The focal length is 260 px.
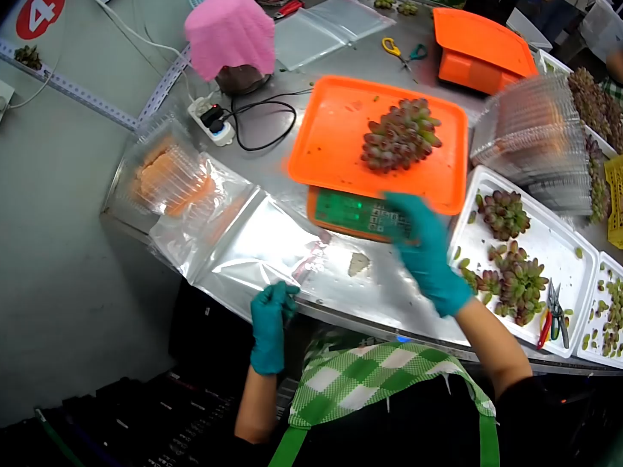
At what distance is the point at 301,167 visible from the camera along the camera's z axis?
0.427 meters

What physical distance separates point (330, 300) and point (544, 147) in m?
0.499

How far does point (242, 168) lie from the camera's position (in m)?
0.573

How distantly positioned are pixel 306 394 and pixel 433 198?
1.147 ft

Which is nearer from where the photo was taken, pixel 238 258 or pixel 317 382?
pixel 317 382

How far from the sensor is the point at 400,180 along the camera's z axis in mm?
407

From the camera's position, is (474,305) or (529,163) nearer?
(474,305)

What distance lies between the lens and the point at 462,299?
272 millimetres

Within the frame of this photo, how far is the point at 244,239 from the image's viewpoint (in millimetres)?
524

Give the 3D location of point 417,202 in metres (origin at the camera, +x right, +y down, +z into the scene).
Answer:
(0.119, -0.036, 0.280)

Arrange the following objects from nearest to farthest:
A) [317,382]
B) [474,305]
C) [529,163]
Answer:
[317,382], [474,305], [529,163]

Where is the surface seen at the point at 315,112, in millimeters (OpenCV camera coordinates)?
(2, -219, 440)

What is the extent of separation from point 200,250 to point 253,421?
0.349 metres

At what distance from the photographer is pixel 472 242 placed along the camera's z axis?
18.27 inches

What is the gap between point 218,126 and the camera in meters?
0.551

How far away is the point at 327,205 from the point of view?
47.0cm

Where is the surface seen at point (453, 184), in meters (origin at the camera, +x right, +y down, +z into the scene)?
(0.241, -0.086, 0.397)

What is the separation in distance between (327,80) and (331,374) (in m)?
0.478

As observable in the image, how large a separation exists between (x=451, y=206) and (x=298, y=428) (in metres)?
0.391

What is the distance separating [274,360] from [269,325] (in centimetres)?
5.4

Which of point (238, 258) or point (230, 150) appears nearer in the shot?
point (238, 258)

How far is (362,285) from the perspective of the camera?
1.649 ft

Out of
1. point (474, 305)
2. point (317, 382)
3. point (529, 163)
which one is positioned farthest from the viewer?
point (529, 163)
